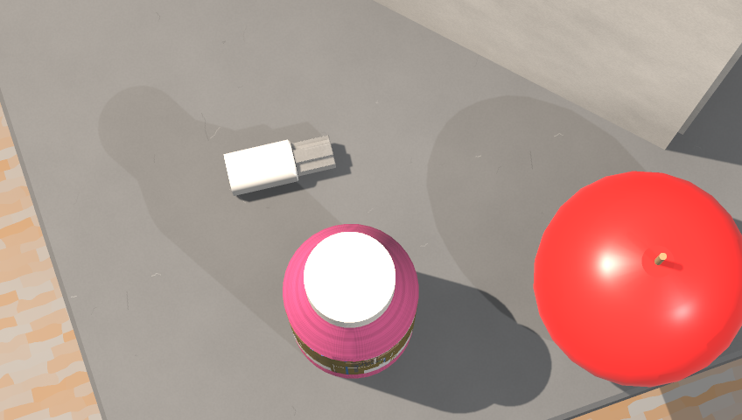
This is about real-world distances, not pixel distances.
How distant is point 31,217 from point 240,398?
3.157 ft

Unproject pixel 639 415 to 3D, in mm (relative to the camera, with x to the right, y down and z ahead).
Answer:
(241, 184, 1525)

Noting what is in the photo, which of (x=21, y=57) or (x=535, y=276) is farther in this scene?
(x=21, y=57)

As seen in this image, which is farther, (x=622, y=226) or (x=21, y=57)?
(x=21, y=57)

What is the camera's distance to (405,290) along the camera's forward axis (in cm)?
57.2

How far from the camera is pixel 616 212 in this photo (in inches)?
23.06

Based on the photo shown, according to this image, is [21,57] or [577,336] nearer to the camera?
[577,336]

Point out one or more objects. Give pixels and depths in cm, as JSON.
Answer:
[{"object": "bottle", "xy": [351, 299], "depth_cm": 55.1}]

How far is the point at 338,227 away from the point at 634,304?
4.10 inches

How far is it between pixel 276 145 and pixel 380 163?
0.042m

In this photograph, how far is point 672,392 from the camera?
60.21 inches

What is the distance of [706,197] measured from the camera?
1.959 ft

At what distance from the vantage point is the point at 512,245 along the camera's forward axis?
0.650 meters

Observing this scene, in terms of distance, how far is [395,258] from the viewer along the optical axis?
573mm

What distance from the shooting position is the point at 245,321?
2.115ft

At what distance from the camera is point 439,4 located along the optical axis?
2.080 ft

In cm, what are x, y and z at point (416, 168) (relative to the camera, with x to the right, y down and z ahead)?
(1.7, -1.6, 65.7)

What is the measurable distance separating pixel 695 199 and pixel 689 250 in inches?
0.86
